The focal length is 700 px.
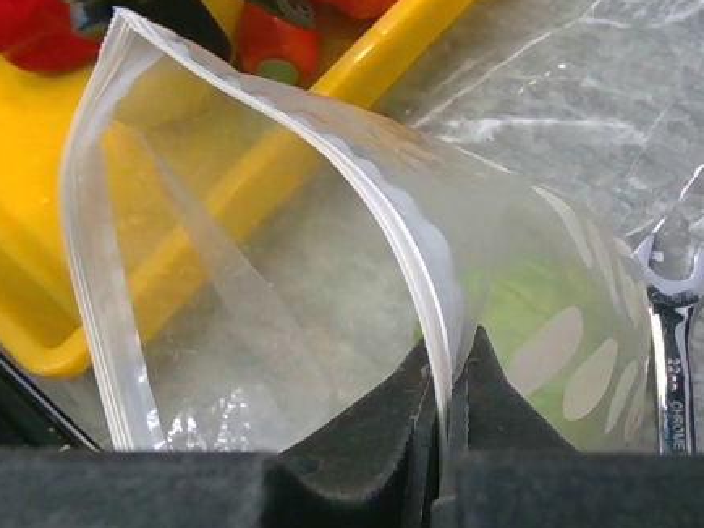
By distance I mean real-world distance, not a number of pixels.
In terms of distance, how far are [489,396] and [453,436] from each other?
1.5cm

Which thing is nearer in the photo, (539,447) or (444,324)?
(539,447)

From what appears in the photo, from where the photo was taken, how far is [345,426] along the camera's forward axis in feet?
0.30

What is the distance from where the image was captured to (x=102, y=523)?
0.113 feet

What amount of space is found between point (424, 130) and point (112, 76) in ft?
0.79

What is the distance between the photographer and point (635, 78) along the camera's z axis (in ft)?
1.26

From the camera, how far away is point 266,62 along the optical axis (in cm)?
39.9

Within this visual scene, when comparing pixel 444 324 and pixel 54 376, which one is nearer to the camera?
pixel 444 324

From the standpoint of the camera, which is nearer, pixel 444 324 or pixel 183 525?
pixel 183 525

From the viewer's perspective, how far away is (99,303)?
20.3 centimetres

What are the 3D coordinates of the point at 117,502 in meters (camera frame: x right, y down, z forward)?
(-0.010, 0.011, 0.035)

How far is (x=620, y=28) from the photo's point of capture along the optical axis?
0.40m

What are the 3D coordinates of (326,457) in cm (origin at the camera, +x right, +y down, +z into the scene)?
(-0.3, 2.2, 8.0)

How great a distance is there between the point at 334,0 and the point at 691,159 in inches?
8.67

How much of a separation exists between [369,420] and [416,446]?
0.01 m

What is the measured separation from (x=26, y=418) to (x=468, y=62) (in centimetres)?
30.9

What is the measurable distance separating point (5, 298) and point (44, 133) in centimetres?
12.9

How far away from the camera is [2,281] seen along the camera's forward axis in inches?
15.42

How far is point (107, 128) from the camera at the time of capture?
0.19 meters

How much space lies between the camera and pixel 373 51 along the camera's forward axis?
36.0cm

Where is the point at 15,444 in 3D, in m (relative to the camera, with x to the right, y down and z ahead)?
(-0.169, 0.092, 0.398)

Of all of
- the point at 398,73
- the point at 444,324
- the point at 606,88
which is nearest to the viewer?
the point at 444,324

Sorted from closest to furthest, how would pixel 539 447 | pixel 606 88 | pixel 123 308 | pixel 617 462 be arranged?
pixel 617 462 → pixel 539 447 → pixel 123 308 → pixel 606 88
